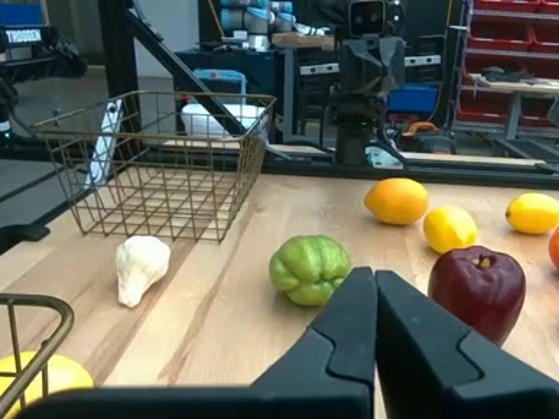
Input: Measure the straight-line distance from the spot at pixel 265,35 to the spot at pixel 369,158. (in metres) A rough figure will do. Just the number.
Output: 2.0
Input: The spot at pixel 265,35 — depth? (in metres) A rough figure will do. Just the number.
Output: 2.5
Input: Estimate the real-world distance between the spot at pixel 423,373 and the spot at pixel 6,382. (in metres) A rough figure will do. Just the number.
Output: 0.3
Input: Can you tell how far the spot at pixel 409,133 is from the camera? (in metres) A rough figure will do. Just the number.
Output: 2.3
